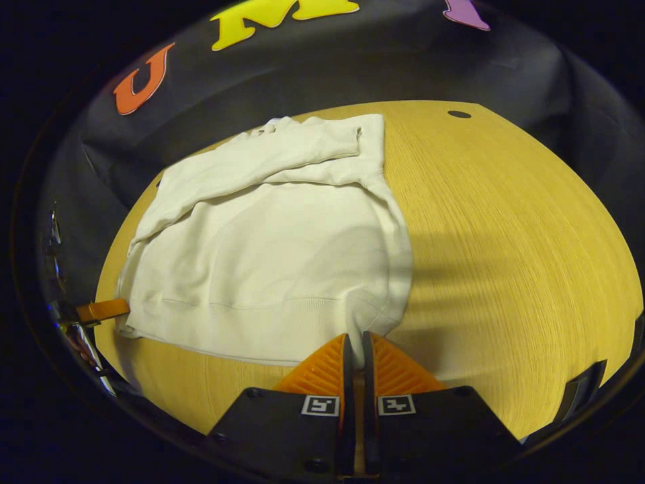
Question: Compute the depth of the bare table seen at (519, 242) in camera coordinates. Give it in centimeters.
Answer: 14.1

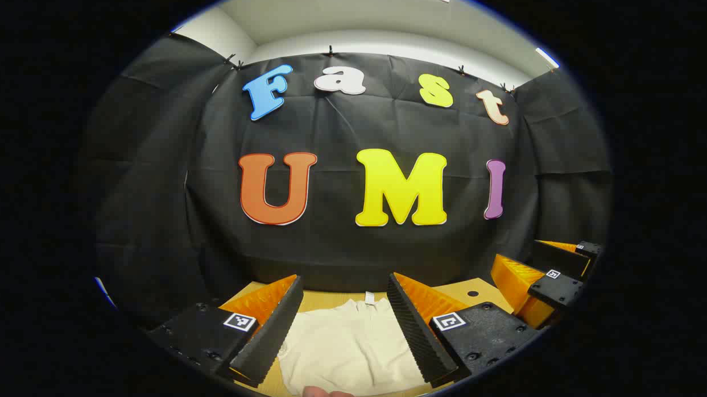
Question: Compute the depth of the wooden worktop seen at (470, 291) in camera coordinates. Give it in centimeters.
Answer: 54.9

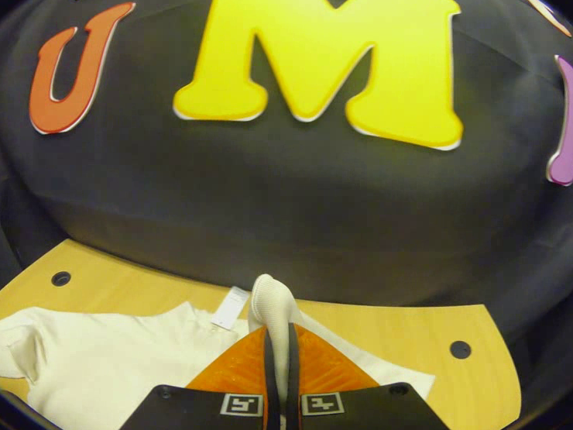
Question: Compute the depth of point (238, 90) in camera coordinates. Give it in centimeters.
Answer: 26.8

